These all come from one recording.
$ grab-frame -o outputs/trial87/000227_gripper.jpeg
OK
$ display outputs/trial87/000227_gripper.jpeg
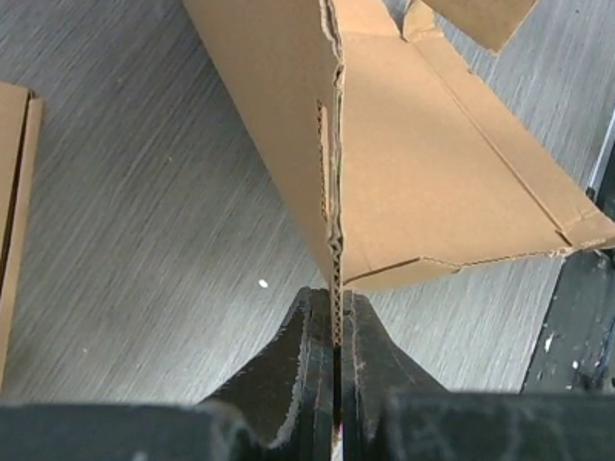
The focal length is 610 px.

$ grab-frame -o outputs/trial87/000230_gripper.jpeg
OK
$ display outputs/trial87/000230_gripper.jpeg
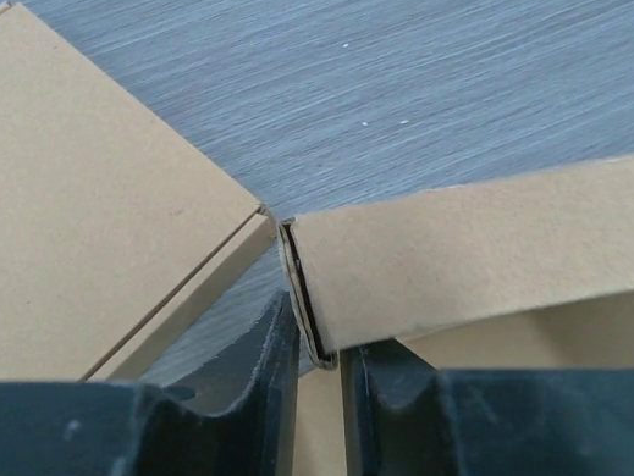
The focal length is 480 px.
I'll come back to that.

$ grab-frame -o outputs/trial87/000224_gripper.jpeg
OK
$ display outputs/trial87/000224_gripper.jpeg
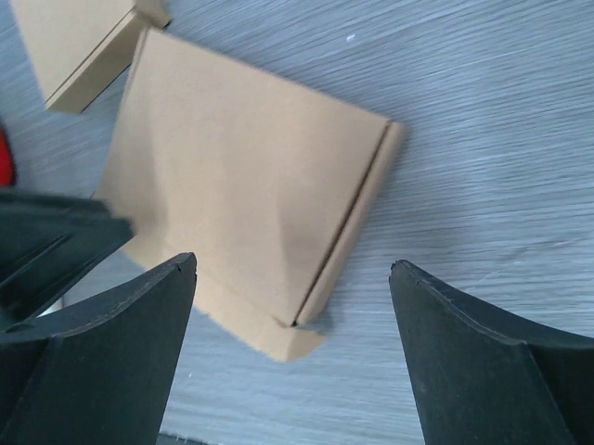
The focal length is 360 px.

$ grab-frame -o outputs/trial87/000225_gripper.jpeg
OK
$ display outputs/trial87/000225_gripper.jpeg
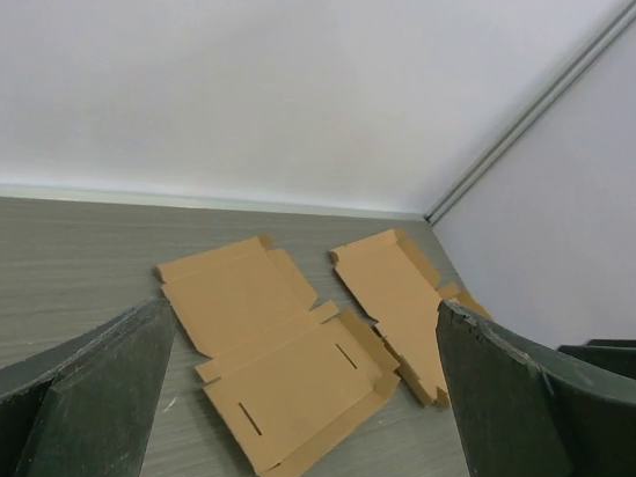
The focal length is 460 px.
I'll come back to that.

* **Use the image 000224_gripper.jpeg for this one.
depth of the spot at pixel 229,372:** 28.7 cm
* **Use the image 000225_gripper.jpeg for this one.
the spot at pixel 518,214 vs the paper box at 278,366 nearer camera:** the paper box at 278,366
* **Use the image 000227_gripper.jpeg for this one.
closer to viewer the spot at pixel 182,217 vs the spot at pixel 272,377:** the spot at pixel 272,377
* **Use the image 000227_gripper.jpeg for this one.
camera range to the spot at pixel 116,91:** 32.4 cm
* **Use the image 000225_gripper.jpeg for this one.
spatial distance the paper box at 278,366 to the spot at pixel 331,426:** 11.2 cm
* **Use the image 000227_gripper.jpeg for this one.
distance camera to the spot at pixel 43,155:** 30.4 cm
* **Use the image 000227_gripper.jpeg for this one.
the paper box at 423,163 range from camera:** 31.2 cm
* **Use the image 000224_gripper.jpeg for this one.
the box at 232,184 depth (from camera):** 22.9 cm
